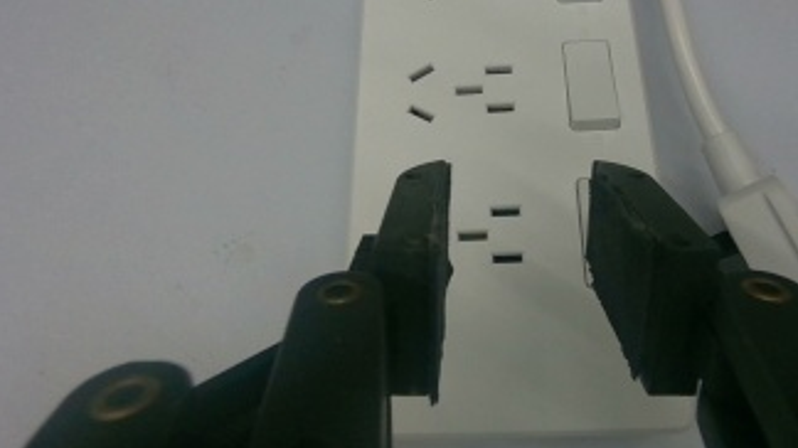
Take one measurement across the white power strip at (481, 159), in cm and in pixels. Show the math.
Real span ≈ 8.3 cm
Edge pixels: (356, 178), (648, 135)
Apparent span = √((648 − 356)² + (178 − 135)²) = 295 px
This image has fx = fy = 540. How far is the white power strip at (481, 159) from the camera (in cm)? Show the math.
Distance = focal length × real span / apparent span = 540 × 8.3 / 295 = 15.2 cm
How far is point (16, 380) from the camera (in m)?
0.162
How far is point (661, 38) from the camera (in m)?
0.186
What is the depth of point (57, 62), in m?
0.205
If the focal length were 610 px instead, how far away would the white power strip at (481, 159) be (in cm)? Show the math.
Distance = focal length × real span / apparent span = 610 × 8.3 / 295 = 17.2 cm
